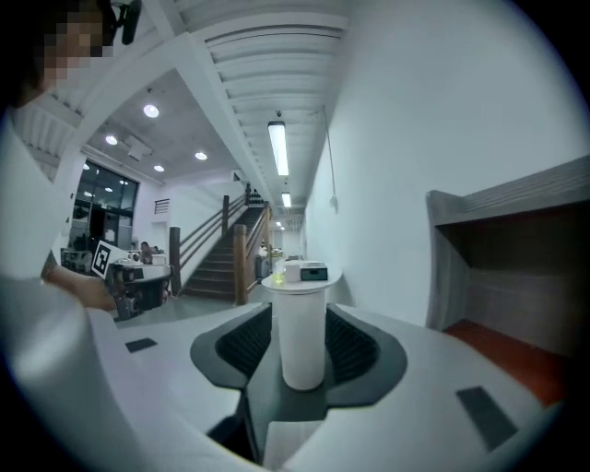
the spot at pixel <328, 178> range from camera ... 4.6 feet.
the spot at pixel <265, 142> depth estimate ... 6.3 feet.
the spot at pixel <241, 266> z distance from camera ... 6.8 feet.
